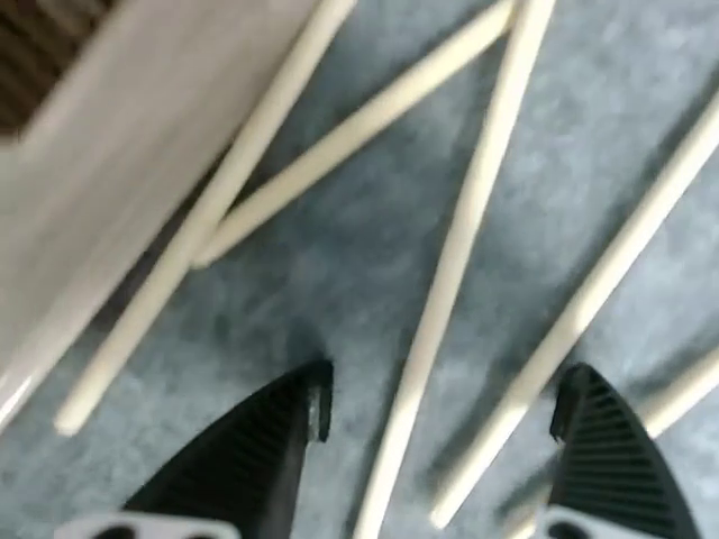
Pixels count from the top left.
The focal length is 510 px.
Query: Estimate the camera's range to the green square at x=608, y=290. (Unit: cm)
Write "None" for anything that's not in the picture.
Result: None
